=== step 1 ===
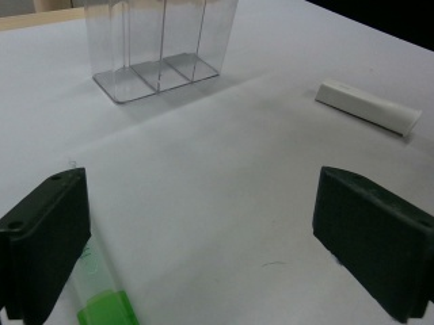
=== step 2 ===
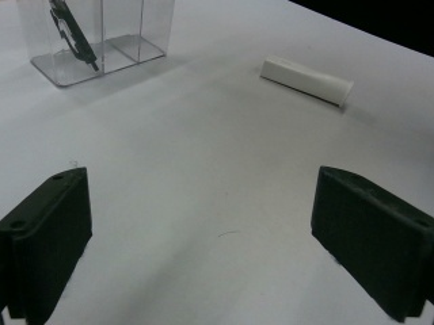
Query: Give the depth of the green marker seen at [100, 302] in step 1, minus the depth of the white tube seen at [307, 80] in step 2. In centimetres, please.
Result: -16.1
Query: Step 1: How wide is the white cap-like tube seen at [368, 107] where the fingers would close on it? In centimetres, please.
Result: 2.4
